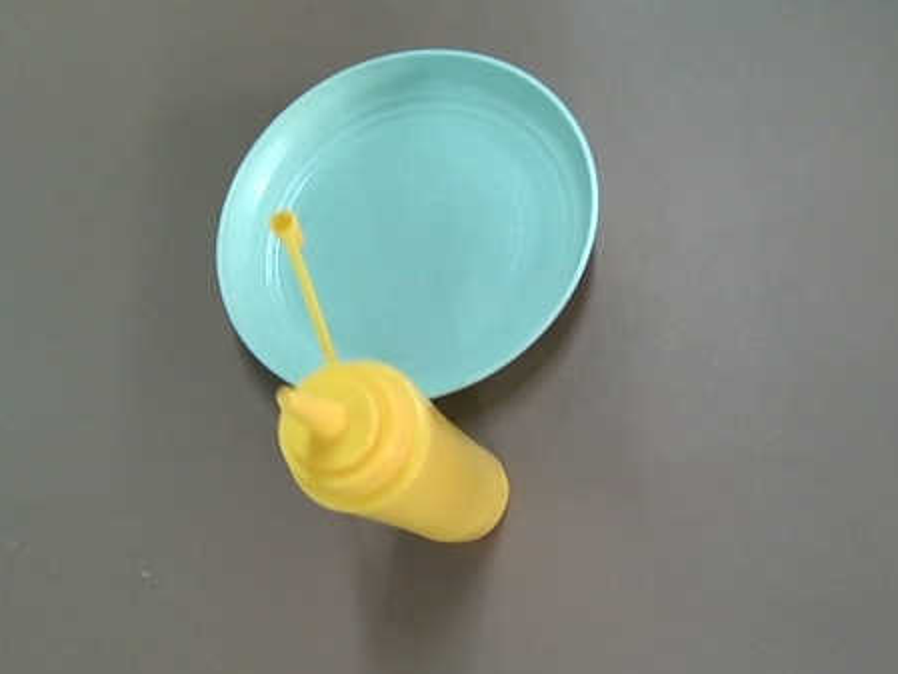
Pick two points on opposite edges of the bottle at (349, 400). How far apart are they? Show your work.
Real size ~ 4.2 cm
Edge pixels: (284, 456), (391, 366)
Apparent size = sqrt((391 - 284)**2 + (456 - 366)**2) = 140 px
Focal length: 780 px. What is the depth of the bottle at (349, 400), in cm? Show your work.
Depth = focal length * real size / apparent size = 780 * 4.2 / 140 = 23.4 cm
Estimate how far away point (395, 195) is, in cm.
41.4
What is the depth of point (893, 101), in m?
0.38
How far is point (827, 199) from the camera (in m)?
0.37
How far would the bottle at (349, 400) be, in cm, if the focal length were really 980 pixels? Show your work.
Depth = focal length * real size / apparent size = 980 * 4.2 / 140 = 29.4 cm
